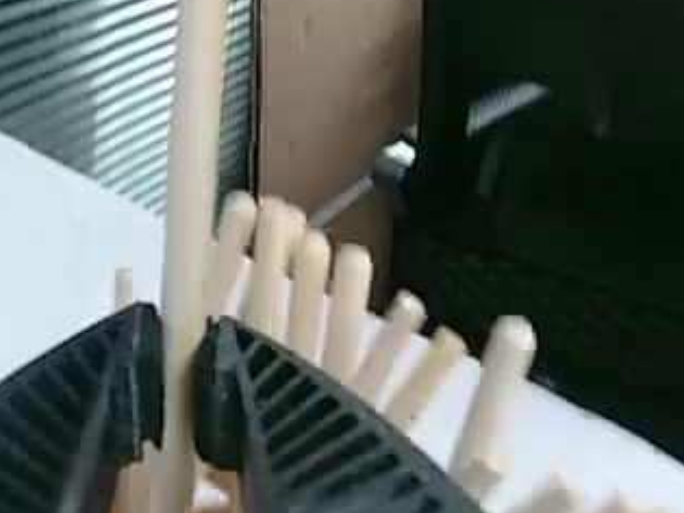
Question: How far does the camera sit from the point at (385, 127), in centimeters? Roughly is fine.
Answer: Around 141 cm.

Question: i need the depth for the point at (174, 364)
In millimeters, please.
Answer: Close to 135 mm.

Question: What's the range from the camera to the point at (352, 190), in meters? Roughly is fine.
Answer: It's about 1.38 m away.

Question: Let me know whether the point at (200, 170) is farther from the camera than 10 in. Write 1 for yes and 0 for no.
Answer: 0

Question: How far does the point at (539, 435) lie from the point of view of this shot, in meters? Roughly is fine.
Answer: Estimated at 0.41 m.

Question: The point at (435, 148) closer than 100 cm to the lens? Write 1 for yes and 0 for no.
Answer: 1

